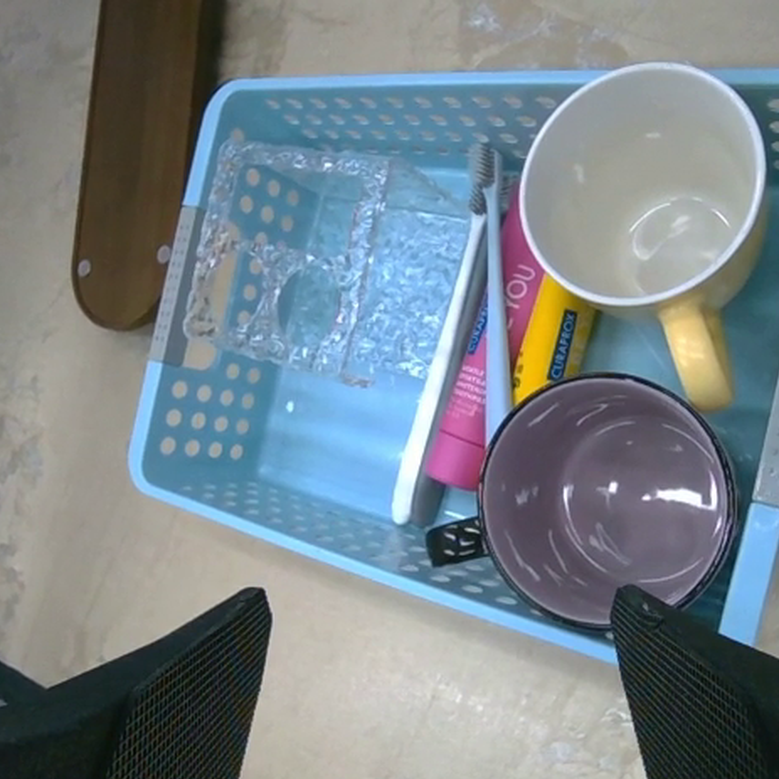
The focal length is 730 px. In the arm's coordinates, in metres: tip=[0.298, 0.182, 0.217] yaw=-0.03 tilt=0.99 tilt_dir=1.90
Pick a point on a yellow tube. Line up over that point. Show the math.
Yellow tube: at (561, 323)
Spot straight below the gripper: (638, 561)
Gap right in the picture ≈ -0.029 m
Gap up in the picture ≈ 0.103 m
Picture right, in the arm's axes = (cos(yaw), sin(yaw)) = (cos(-0.03), sin(-0.03)) = (1.000, -0.030)
Picture up, in the arm's axes = (-sin(yaw), cos(yaw)) = (0.030, 1.000)
Move = gap right × picture right + gap up × picture up = -0.029 × (1.000, -0.030) + 0.103 × (0.030, 1.000) = (-0.026, 0.104) m
Goal = tip + move = (0.298, 0.182) + (-0.026, 0.104) = (0.272, 0.286) m
Length of the move = √((-0.026)² + 0.104²) = 0.107 m
Lined up before moving (within 0.02 m)? 0.107 ≥ 0.02, so no
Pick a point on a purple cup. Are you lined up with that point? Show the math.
Purple cup: at (604, 480)
Spot straight below the gripper: (638, 561)
Gap right in the picture ≈ -0.010 m
Gap up in the picture ≈ 0.033 m
Picture right, in the arm's axes = (cos(yaw), sin(yaw)) = (cos(-0.03), sin(-0.03)) = (1.000, -0.030)
Picture up, in the arm's axes = (-sin(yaw), cos(yaw)) = (0.030, 1.000)
Move = gap right × picture right + gap up × picture up = -0.010 × (1.000, -0.030) + 0.033 × (0.030, 1.000) = (-0.009, 0.033) m
Goal = tip + move = (0.298, 0.182) + (-0.009, 0.033) = (0.289, 0.215) m
Length of the move = √((-0.009)² + 0.033²) = 0.034 m
Lined up (within 0.02 m)? 0.034 ≥ 0.02, so no
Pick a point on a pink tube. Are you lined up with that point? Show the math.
Pink tube: at (456, 453)
Spot straight below the gripper: (638, 561)
Gap right in the picture ≈ -0.084 m
Gap up in the picture ≈ 0.050 m
Picture right, in the arm's axes = (cos(yaw), sin(yaw)) = (cos(-0.03), sin(-0.03)) = (1.000, -0.030)
Picture up, in the arm's axes = (-sin(yaw), cos(yaw)) = (0.030, 1.000)
Move = gap right × picture right + gap up × picture up = -0.084 × (1.000, -0.030) + 0.050 × (0.030, 1.000) = (-0.083, 0.053) m
Goal = tip + move = (0.298, 0.182) + (-0.083, 0.053) = (0.215, 0.235) m
Length of the move = √((-0.083)² + 0.053²) = 0.098 m
Lined up (within 0.02 m)? 0.098 ≥ 0.02, so no
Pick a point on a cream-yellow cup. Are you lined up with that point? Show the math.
Cream-yellow cup: at (645, 169)
Spot straight below the gripper: (638, 561)
Gap right in the picture ≈ 0.013 m
Gap up in the picture ≈ 0.159 m
Picture right, in the arm's axes = (cos(yaw), sin(yaw)) = (cos(-0.03), sin(-0.03)) = (1.000, -0.030)
Picture up, in the arm's axes = (-sin(yaw), cos(yaw)) = (0.030, 1.000)
Move = gap right × picture right + gap up × picture up = 0.013 × (1.000, -0.030) + 0.159 × (0.030, 1.000) = (0.018, 0.159) m
Goal = tip + move = (0.298, 0.182) + (0.018, 0.159) = (0.316, 0.341) m
Length of the move = √(0.018² + 0.159²) = 0.160 m
Lined up (within 0.02 m)? 0.160 ≥ 0.02, so no
